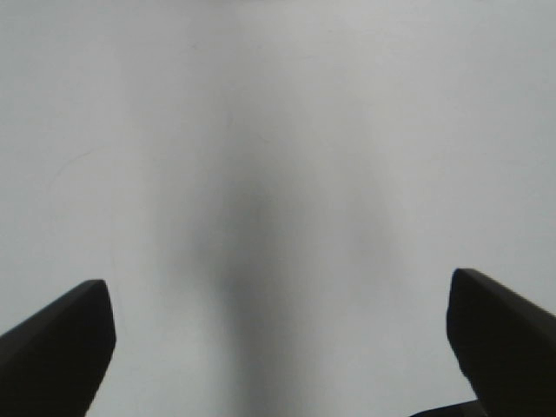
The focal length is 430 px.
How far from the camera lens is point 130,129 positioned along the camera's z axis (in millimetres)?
291

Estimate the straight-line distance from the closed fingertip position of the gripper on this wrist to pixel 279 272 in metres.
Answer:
0.173

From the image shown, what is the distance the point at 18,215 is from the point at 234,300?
14.9 centimetres

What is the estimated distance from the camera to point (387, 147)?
12.20 inches

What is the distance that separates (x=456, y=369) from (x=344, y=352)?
0.267ft

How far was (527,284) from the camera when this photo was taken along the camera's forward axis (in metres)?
0.312

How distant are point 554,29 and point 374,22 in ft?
0.476

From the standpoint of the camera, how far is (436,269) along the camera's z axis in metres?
0.305

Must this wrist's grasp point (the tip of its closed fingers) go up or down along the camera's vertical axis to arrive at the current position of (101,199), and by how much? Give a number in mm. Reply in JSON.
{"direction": "up", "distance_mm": 25}

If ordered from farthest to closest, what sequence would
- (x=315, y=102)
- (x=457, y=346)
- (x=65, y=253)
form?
(x=315, y=102), (x=65, y=253), (x=457, y=346)

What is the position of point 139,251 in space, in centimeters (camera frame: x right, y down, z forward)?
(-9.0, 4.1, 28.3)

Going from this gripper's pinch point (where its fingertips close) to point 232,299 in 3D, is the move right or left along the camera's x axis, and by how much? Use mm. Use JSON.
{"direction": "left", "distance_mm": 29}

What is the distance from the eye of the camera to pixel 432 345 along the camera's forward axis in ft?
0.980

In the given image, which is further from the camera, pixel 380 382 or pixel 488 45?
pixel 488 45

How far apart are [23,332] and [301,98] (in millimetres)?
247

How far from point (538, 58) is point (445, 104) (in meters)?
0.086

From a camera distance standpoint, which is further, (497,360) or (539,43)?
(539,43)

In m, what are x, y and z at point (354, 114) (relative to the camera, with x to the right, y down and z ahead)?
(0.057, -0.054, 0.310)

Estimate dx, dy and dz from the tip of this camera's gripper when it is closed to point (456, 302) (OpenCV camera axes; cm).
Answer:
(4.8, -0.1, -0.5)

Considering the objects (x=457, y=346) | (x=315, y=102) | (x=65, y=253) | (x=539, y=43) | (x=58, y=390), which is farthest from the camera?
(x=539, y=43)

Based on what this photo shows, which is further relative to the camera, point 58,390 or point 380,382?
point 380,382

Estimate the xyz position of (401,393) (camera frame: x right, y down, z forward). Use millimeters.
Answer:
(85, 138, 293)

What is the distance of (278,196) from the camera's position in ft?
0.977

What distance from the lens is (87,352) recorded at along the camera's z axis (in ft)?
0.346

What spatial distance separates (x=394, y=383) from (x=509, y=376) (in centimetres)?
22.1

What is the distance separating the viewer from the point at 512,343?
0.092 metres

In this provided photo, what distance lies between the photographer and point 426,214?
0.308 meters
